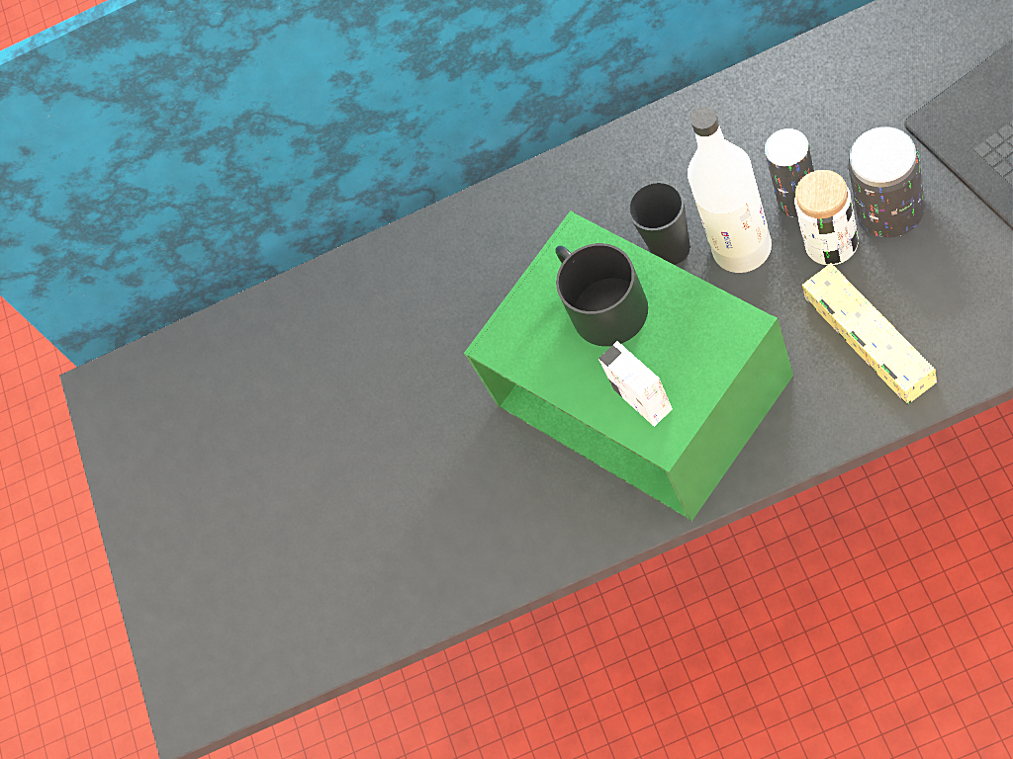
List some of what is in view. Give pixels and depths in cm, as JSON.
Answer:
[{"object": "bottle", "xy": [727, 198], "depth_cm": 216.6}]

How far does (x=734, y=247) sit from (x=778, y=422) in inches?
8.84

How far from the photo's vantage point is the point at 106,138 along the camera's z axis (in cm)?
228.5

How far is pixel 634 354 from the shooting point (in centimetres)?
214.0

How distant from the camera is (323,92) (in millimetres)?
2351

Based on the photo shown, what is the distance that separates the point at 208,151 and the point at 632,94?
0.61m

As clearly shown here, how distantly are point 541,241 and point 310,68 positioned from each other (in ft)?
1.24

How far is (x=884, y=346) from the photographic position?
219.1 cm

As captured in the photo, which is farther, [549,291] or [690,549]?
[690,549]

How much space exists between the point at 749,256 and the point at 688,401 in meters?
0.28

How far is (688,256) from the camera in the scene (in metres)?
2.36

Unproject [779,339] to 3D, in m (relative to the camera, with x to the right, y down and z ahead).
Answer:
(0.319, -0.047, 2.149)

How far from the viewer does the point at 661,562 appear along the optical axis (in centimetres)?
318.0

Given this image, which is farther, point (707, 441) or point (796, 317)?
point (796, 317)

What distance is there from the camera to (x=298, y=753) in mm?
3202

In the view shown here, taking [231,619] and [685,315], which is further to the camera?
[231,619]

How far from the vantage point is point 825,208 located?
7.171 feet

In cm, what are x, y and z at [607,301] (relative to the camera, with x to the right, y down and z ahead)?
(12.0, -9.2, 217.5)
